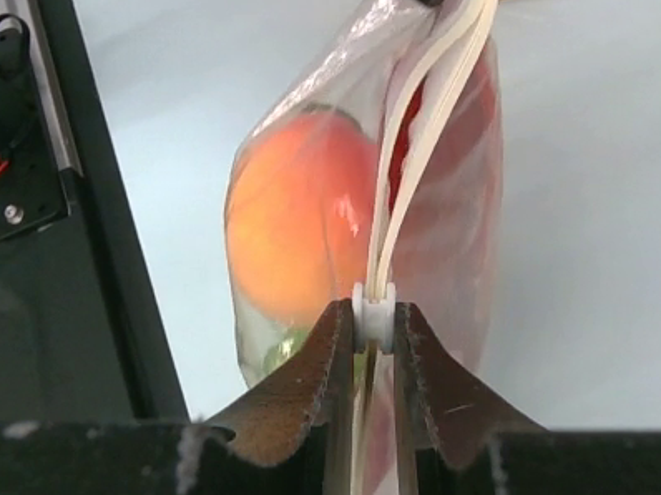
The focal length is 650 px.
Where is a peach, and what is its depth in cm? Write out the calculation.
Pixel: (299, 210)
Endpoints: (287, 324), (310, 113)
Apparent size = √((310 − 287)² + (324 − 113)²) = 212 px
Physical size ≈ 7.1 cm
Depth = focal length × physical size ÷ apparent size = 650 × 7.1 ÷ 212 = 21.8 cm
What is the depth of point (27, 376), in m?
0.46
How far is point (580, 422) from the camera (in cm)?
39.6
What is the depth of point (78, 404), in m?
0.44
